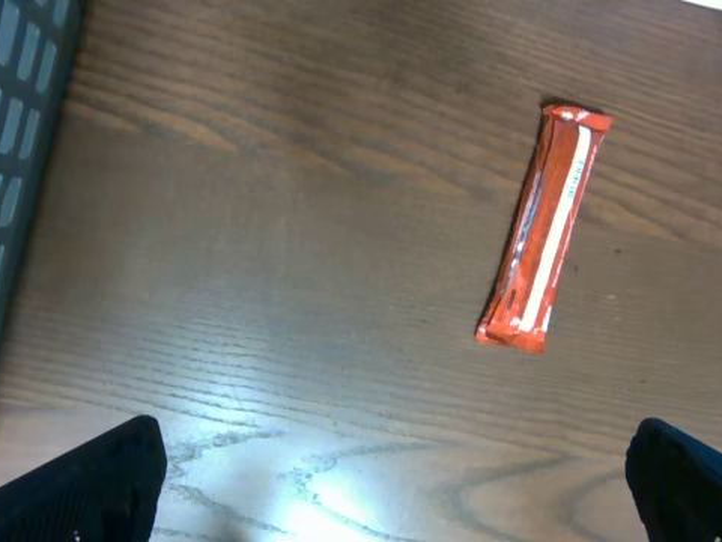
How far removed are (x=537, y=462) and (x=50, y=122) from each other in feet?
1.332

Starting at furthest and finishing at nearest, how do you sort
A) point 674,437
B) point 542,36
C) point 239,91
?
point 542,36
point 239,91
point 674,437

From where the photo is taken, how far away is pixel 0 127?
9.70 inches

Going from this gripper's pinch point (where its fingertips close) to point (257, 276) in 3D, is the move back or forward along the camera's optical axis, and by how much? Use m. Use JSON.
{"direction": "forward", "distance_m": 0.238}

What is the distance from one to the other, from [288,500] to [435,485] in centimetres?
10.7

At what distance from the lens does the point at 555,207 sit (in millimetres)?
336

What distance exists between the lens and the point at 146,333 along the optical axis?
0.325 meters

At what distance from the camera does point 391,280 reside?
34.5 centimetres

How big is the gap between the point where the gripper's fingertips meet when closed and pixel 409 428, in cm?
27.2

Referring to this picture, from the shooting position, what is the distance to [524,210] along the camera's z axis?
13.49 inches

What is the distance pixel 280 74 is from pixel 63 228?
0.168 metres

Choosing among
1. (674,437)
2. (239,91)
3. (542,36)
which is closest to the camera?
(674,437)

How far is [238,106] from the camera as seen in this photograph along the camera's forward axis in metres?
0.325

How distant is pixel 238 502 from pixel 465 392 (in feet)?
0.579

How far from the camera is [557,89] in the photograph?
35.5 centimetres

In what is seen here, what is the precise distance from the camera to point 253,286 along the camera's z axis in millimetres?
333

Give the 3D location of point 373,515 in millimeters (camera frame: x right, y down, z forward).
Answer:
(10, 177, 353)

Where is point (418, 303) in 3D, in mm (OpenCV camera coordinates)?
(42, 23, 349)

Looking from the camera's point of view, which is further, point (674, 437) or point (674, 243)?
point (674, 243)

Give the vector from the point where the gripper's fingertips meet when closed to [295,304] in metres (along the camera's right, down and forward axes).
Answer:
(-0.049, -0.011, 0.242)

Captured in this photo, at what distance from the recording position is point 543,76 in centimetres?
35.2

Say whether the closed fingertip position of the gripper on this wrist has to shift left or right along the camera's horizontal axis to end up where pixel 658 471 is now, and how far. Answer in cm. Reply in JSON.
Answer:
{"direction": "right", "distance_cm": 4.8}

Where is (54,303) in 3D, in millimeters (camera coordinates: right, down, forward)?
(-192, 20, 317)

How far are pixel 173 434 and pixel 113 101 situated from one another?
217mm

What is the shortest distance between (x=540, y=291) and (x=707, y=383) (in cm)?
18.6

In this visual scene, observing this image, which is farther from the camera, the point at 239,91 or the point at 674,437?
the point at 239,91
